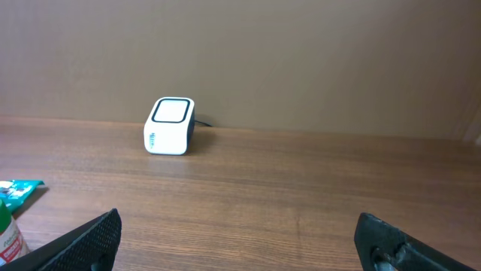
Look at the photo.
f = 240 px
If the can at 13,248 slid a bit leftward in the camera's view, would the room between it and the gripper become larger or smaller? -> Larger
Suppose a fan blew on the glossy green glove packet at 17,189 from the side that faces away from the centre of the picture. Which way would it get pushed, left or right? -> Right
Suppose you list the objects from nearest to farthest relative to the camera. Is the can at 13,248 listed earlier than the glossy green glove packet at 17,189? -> Yes
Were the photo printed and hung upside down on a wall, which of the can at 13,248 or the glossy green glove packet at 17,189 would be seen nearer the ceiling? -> The can
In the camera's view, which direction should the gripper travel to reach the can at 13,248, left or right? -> Left
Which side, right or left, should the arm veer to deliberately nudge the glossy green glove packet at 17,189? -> Left
